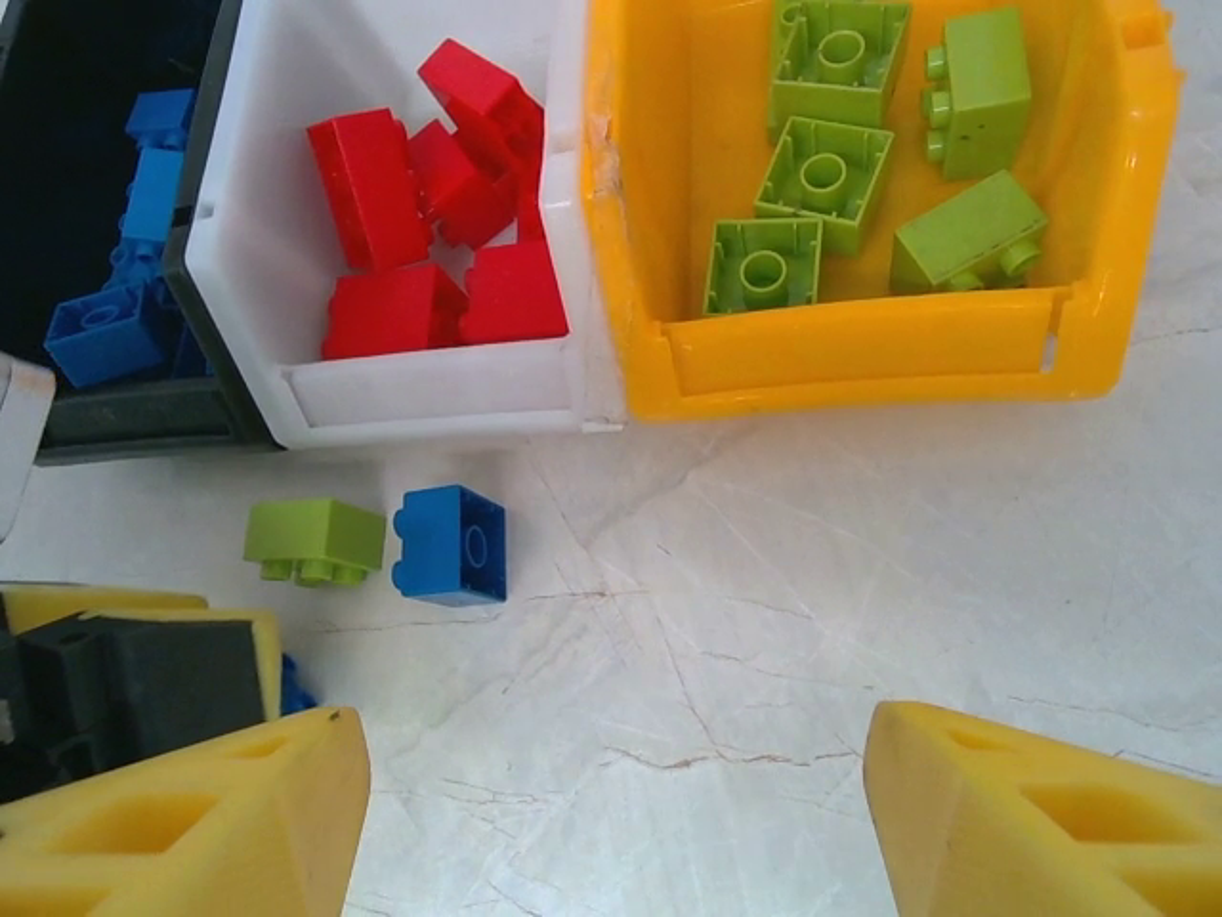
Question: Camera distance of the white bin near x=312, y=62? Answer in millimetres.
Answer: roughly 259 mm

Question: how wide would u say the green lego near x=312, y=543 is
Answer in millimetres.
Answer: roughly 28 mm

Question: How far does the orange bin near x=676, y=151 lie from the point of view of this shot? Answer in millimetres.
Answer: roughly 241 mm

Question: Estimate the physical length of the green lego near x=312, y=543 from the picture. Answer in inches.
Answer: roughly 1.7 in

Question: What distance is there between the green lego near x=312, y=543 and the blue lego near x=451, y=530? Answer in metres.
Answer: roughly 0.048 m

